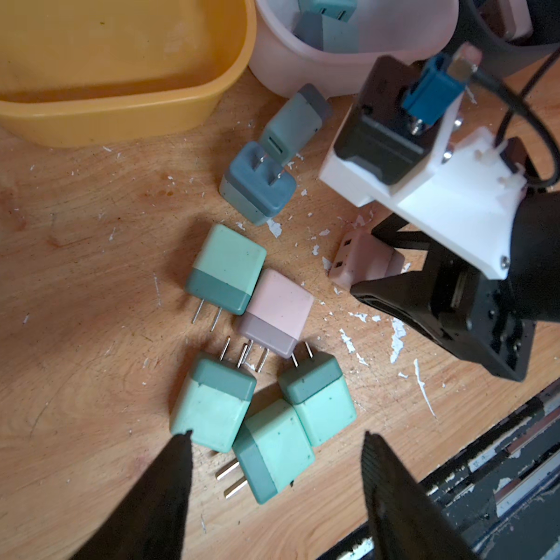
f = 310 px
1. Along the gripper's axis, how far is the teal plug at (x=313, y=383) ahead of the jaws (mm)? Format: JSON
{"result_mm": 94}
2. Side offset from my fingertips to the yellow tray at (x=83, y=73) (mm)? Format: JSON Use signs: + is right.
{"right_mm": -123}
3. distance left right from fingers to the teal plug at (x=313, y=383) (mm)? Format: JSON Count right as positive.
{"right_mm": 27}
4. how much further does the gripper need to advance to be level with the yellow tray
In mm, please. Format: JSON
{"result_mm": 172}
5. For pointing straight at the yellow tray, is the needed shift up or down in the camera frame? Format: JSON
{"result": "up"}
